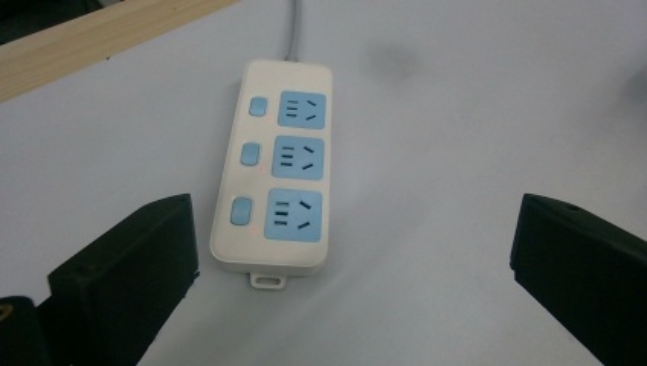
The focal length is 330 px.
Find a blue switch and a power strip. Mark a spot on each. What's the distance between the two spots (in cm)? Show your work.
Blue switch: pixel (241, 206), depth ≈ 20.6 cm
Power strip: pixel (272, 209), depth ≈ 20.7 cm
Difference in the image plane ≈ 1.9 cm
Depth difference = 20.7 − 20.6 = 0.1 cm
Total distance = √(difference in the image plane² + depth difference²) = √(1.9² + 0.1²) = 1.9 cm
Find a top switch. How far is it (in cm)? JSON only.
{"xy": [260, 102], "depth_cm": 24.4}
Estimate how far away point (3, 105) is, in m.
0.257
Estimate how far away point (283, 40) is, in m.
0.319
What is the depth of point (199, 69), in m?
0.292
